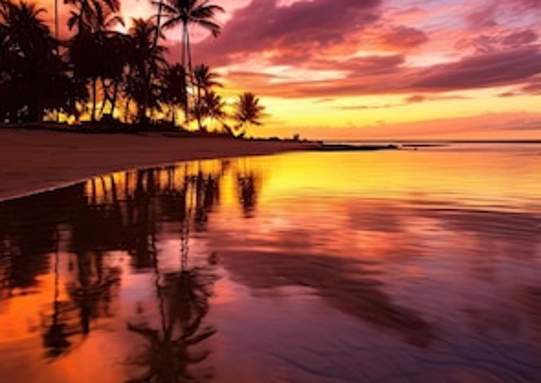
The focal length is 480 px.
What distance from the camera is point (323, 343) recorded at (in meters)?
2.79

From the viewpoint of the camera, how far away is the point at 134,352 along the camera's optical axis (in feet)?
8.65

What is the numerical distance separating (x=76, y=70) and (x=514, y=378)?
128 ft

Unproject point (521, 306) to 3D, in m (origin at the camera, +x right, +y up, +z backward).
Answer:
(1.71, -0.76, -3.41)

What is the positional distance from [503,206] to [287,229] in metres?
4.48

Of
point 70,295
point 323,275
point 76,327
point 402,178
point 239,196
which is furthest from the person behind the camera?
point 402,178

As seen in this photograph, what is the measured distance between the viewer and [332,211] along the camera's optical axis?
25.8 feet

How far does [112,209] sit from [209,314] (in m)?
4.85

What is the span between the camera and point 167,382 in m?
2.32

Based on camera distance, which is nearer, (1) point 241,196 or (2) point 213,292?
(2) point 213,292

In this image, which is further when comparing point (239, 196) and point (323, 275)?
point (239, 196)

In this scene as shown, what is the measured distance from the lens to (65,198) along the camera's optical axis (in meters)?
8.72

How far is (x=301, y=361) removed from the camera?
2.57 meters

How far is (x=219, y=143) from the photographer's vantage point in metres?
38.3

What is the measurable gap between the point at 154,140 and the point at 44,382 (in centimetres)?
3174

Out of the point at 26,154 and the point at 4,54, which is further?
the point at 4,54

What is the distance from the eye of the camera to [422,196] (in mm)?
9943

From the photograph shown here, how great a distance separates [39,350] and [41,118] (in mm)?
36924

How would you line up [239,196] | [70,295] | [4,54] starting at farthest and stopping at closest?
1. [4,54]
2. [239,196]
3. [70,295]

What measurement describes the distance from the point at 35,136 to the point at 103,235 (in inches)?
779

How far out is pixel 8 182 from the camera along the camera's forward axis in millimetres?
10607

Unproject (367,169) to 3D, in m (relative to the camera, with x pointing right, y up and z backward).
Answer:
(3.92, 0.98, -19.45)

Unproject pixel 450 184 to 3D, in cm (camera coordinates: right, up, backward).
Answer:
(484, 26, -1302)
